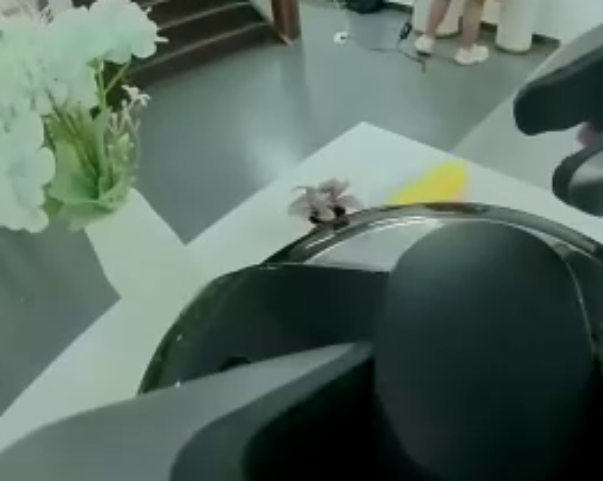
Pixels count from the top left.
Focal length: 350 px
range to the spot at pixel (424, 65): 2.0 m
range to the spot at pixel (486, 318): 0.1 m
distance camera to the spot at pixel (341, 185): 0.5 m
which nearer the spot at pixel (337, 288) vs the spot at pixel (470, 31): the spot at pixel (337, 288)
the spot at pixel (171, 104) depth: 2.1 m
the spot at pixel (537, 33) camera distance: 2.1 m
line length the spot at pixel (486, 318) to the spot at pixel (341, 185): 0.4 m
